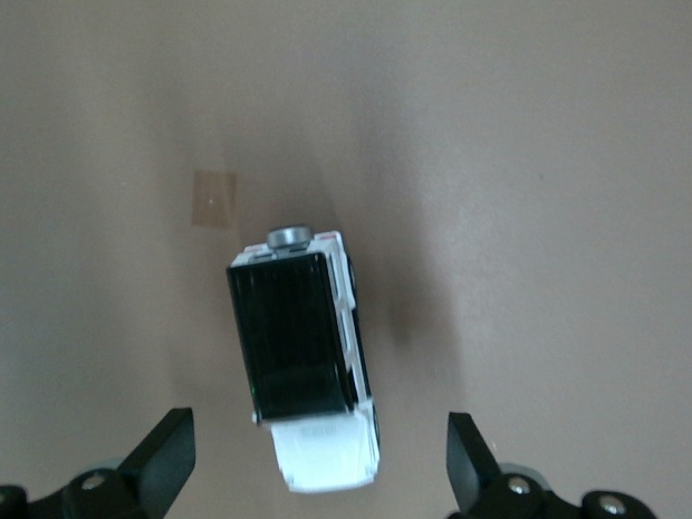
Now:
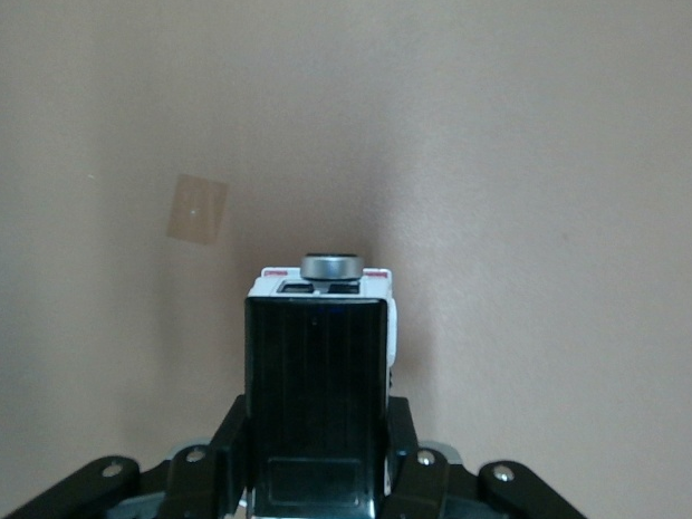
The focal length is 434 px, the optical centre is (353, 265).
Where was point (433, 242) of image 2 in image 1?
[421, 198]
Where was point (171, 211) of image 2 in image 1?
[192, 203]
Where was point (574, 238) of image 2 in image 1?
[550, 176]
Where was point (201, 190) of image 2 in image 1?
[215, 181]
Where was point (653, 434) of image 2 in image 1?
[648, 348]
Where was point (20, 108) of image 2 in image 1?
[61, 136]
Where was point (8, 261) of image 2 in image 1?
[70, 263]
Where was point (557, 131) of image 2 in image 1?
[522, 79]
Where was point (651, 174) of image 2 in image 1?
[618, 106]
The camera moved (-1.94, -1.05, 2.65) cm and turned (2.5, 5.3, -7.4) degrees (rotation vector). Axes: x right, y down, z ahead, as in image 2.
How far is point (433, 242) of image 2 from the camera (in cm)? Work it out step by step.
Same point in image 1: (421, 198)
Lens distortion: small
Corrected for the turn = (421, 198) rotated by (-2.5, -5.3, 7.4) degrees = (387, 224)
Shift in x = 387 - 433 = -46 px
Pixels from centre = 387 - 353 = 34 px
Depth = (focal length * move right - pixels from centre * move ahead) / shift = (434 * (-1.94) - 34 * 2.65) / (-46) = (-841.96 - 90.1) / (-46) = -932.06 / (-46) = 20.3 cm
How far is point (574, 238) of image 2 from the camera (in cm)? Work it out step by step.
Same point in image 1: (550, 176)
Lens distortion: small
Corrected for the turn = (550, 176) rotated by (-2.5, -5.3, 7.4) degrees = (510, 221)
Shift in x = 510 - 574 = -64 px
Pixels from centre = 510 - 353 = 157 px
Depth = (focal length * move right - pixels from centre * move ahead) / shift = (434 * (-1.94) - 157 * 2.65) / (-64) = (-841.96 - 416.05) / (-64) = -1258.01 / (-64) = 19.7 cm
